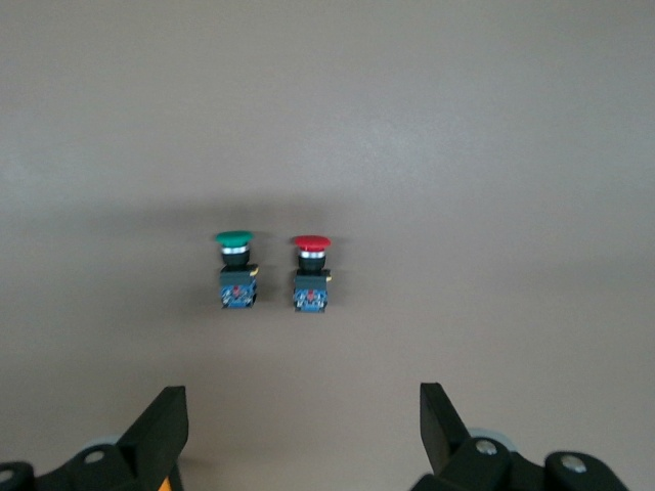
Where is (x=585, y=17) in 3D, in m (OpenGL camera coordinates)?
(0.265, 0.238, -0.407)

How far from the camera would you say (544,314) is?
46.2cm

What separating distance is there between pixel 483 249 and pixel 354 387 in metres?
0.220

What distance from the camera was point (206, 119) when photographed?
411mm

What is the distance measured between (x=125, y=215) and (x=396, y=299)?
31.3cm

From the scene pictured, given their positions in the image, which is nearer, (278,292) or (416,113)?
(416,113)

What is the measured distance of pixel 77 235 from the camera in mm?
427

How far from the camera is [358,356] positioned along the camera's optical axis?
463 millimetres

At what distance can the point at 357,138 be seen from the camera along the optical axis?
42.0 cm

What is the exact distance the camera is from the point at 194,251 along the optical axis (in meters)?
0.435

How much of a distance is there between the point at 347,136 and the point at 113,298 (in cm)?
31.5

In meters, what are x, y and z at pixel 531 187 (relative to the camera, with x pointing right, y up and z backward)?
(0.223, 0.066, -0.436)

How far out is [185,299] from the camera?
444mm

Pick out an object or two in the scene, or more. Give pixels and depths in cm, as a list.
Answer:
- red button (312, 270): 42.0 cm

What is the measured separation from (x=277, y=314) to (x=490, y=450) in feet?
1.197

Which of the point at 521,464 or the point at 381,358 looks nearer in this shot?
the point at 521,464

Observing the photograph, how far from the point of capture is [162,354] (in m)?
0.454
